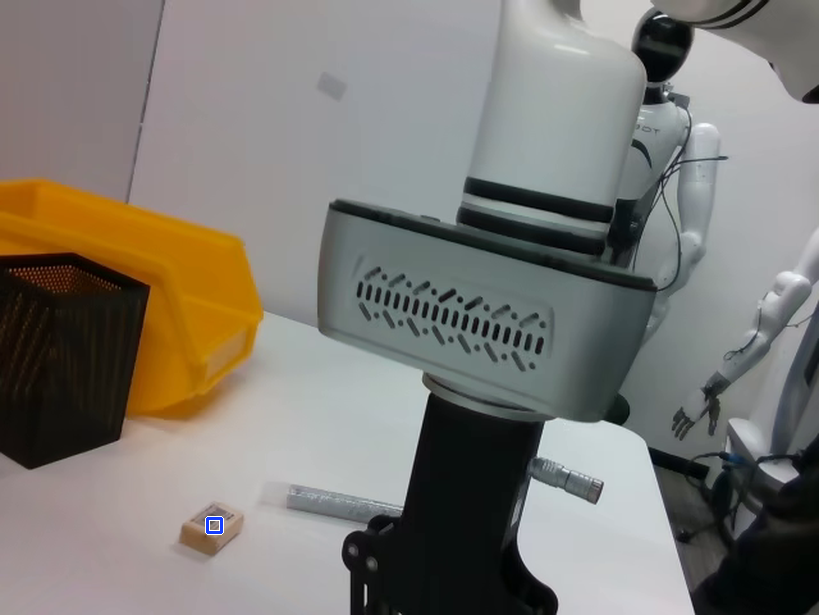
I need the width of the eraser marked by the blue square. 3.2 centimeters
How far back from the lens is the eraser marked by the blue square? 43.5 centimeters
